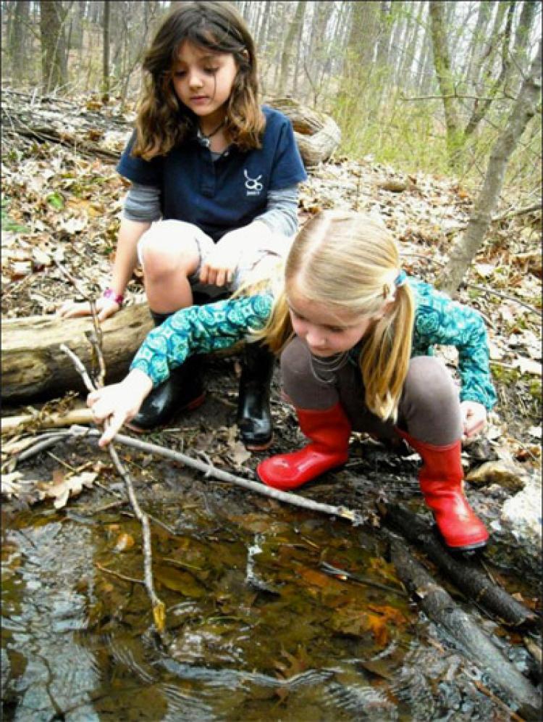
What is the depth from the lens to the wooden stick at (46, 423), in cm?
249.8
